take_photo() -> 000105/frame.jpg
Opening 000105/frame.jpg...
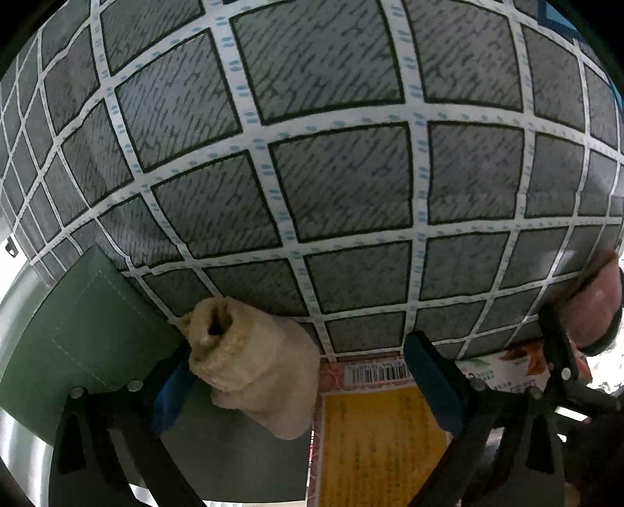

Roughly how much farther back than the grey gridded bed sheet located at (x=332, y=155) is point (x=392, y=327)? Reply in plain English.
The offset in depth of point (x=392, y=327) relative to the grey gridded bed sheet located at (x=332, y=155) is 52 mm.
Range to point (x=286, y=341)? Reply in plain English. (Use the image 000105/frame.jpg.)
Relative to the camera, point (x=286, y=341) sits at a depth of 96 mm.
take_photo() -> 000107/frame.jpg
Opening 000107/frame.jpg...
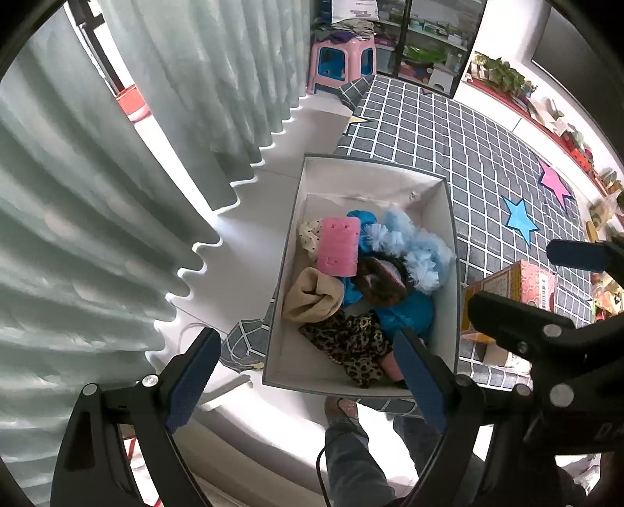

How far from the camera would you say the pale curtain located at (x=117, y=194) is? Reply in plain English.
The range from the camera to the pale curtain located at (x=117, y=194) is 432 mm.
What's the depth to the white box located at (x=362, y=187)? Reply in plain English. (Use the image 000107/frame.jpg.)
Along the camera's viewing axis, the white box located at (x=362, y=187) is 340 mm out.
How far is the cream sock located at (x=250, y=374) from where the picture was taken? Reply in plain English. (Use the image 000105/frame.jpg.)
The distance from the camera to the cream sock located at (x=250, y=374) is 84 mm.
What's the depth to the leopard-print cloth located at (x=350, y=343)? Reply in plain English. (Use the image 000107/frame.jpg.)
The range from the camera to the leopard-print cloth located at (x=350, y=343) is 266 mm.
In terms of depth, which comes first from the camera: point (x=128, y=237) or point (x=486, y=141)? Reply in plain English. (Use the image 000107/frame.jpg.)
Looking at point (x=128, y=237) and point (x=486, y=141), what sits nearer the lens is point (x=486, y=141).
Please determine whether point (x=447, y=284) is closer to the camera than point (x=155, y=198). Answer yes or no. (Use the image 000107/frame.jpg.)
Yes
